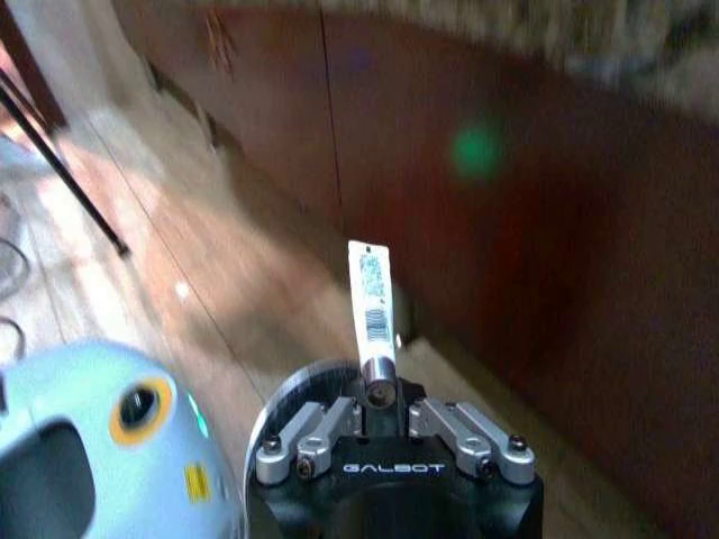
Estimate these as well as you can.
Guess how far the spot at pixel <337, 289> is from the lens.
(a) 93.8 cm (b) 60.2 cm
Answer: (a) 93.8 cm
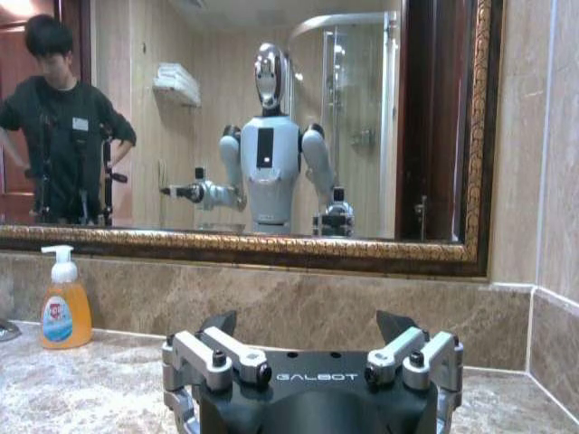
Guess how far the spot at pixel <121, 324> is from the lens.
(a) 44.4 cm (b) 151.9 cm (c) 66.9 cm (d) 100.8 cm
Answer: (c) 66.9 cm
